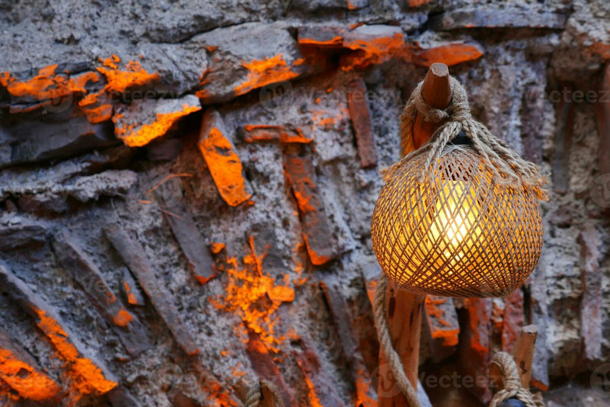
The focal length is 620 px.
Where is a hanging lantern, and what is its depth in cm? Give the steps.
Position in the image: (459, 213)
Endpoints: (447, 296), (462, 87)
Size in the image = √((462 - 447)² + (296 - 87)²) = 210 px
Real size ≈ 27.7 cm
Depth = focal length × real size / size in the image = 620 × 27.7 / 210 = 81.8 cm
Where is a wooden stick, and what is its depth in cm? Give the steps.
Position in the image: (434, 99)
Endpoints: (418, 148), (443, 63)
Size in the image = √((443 - 418)² + (148 - 63)²) = 89 px
Real size ≈ 12.4 cm
Depth = focal length × real size / size in the image = 620 × 12.4 / 89 = 86.4 cm
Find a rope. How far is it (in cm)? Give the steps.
Position in the image: (474, 132)
Endpoints: (402, 111), (545, 181)
Size in the image = √((545 - 402)² + (181 - 111)²) = 159 px
Real size ≈ 22.2 cm
Depth = focal length × real size / size in the image = 620 × 22.2 / 159 = 86.6 cm
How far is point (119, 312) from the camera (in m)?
1.297
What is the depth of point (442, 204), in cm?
81.6
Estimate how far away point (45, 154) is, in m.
1.272
